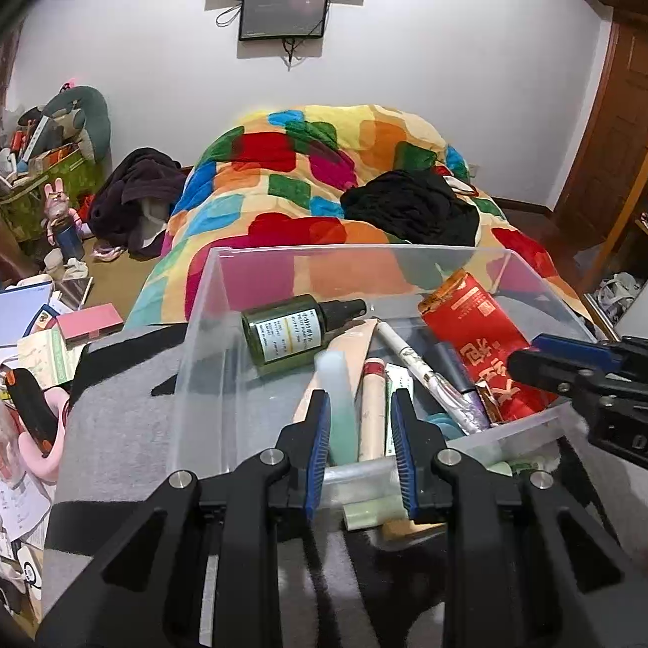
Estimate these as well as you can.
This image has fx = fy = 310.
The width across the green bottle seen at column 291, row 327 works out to 4 centimeters.
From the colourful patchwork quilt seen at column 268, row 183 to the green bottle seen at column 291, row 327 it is 52 centimeters.
